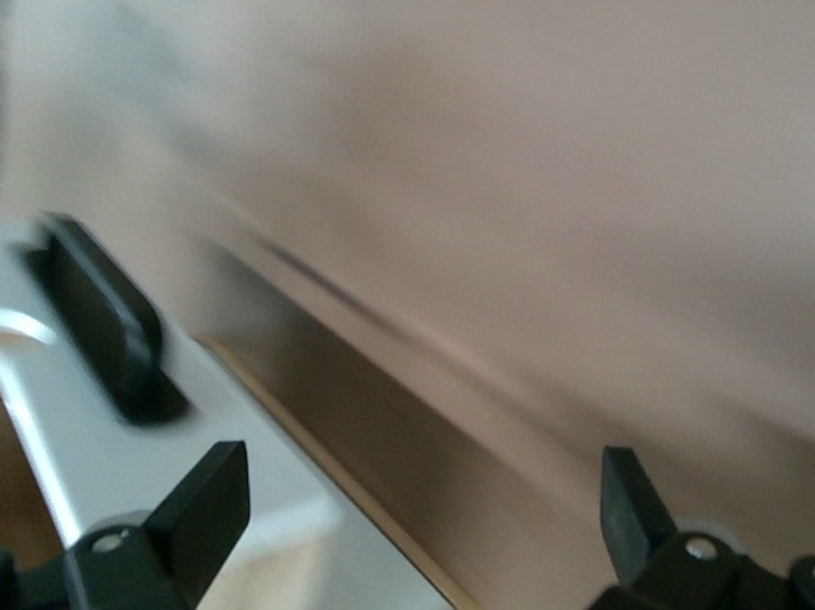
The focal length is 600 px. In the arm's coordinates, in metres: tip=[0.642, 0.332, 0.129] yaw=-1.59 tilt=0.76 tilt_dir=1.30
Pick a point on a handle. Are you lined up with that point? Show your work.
Handle: at (100, 315)
Where the gripper would land if lowered straight down: (643, 387)
Gap right in the picture ≈ -0.179 m
Gap up in the picture ≈ 0.035 m
Picture right, in the arm's axes = (cos(yaw), sin(yaw)) = (cos(-1.59), sin(-1.59)) = (-0.019, -1.000)
Picture up, in the arm's axes = (-sin(yaw), cos(yaw)) = (1.000, -0.019)
Move = gap right × picture right + gap up × picture up = -0.179 × (-0.019, -1.000) + 0.035 × (1.000, -0.019) = (0.038, 0.178) m
Goal = tip + move = (0.642, 0.332) + (0.038, 0.178) = (0.680, 0.510) m
Length of the move = √(0.038² + 0.178²) = 0.182 m
Lined up (within 0.02 m)? 0.182 ≥ 0.02, so no
